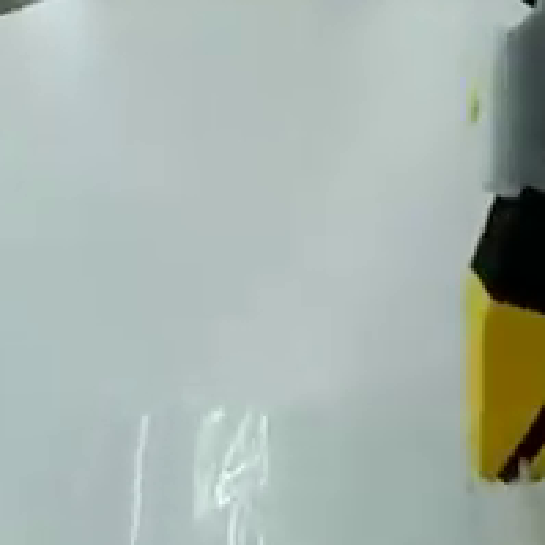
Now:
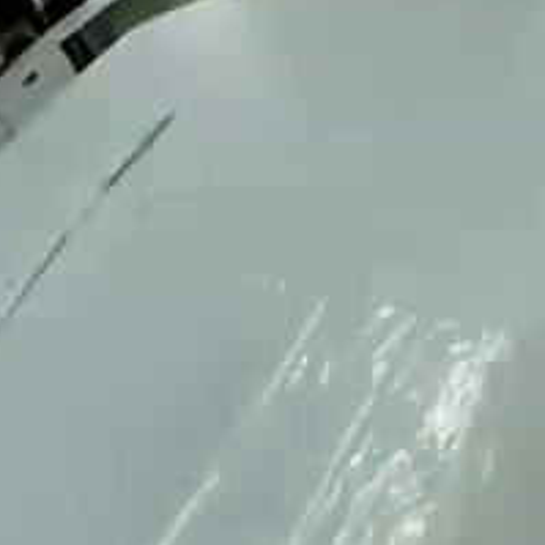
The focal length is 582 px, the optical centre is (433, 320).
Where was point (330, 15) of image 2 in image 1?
[148, 35]
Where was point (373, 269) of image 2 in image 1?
[149, 304]
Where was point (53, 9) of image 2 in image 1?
out of view
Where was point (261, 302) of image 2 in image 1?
[54, 333]
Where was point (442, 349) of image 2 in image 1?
[202, 381]
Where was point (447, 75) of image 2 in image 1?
[239, 108]
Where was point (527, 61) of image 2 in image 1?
[314, 97]
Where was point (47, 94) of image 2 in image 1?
out of view
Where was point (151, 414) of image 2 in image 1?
out of view
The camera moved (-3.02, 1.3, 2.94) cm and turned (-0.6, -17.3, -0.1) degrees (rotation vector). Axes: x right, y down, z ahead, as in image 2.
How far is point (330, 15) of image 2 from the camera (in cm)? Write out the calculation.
In image 1: (148, 35)
Lens distortion: too large to triangulate
Depth ≈ 57.5 cm
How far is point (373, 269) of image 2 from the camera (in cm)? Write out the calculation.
In image 1: (149, 304)
Lens distortion: too large to triangulate
Depth ≈ 28.4 cm
